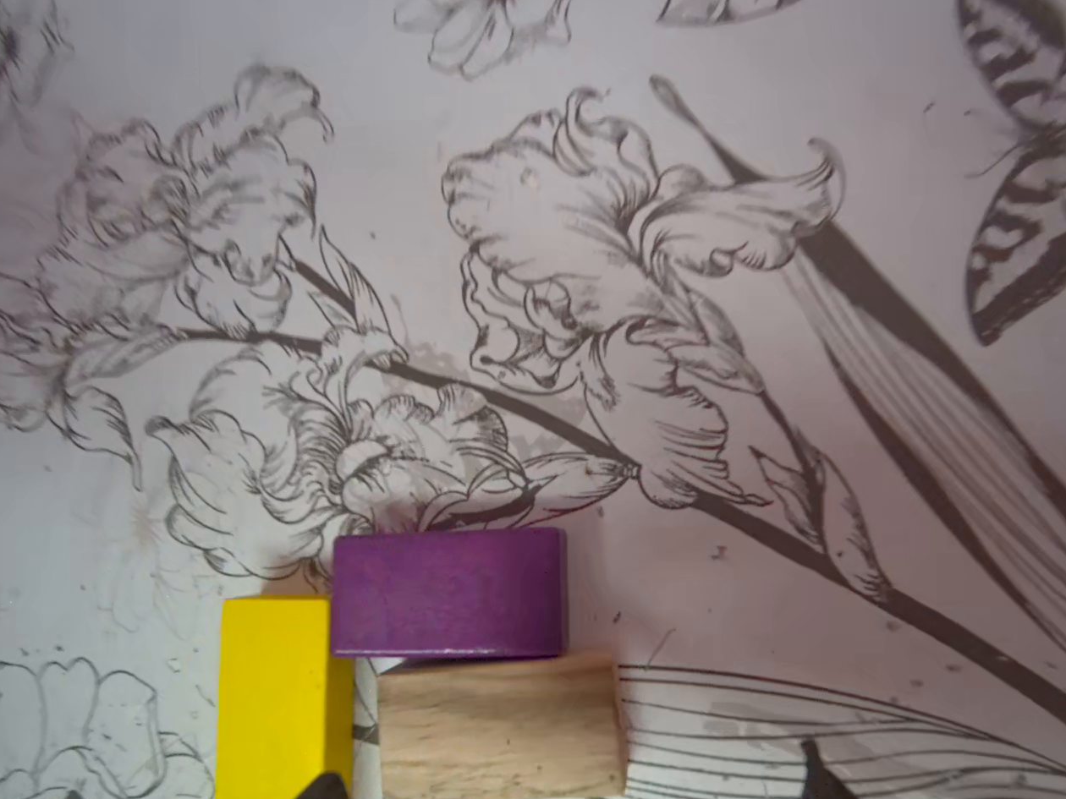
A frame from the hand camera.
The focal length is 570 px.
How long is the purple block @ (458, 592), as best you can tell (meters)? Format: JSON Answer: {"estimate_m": 0.061}
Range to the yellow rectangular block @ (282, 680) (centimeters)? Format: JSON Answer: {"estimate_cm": 14.7}
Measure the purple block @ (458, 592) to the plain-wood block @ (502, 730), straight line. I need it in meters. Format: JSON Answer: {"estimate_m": 0.033}
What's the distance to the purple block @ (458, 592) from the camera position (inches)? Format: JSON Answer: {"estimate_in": 5.6}
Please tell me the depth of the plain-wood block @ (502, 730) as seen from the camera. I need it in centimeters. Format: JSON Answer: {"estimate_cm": 13.8}
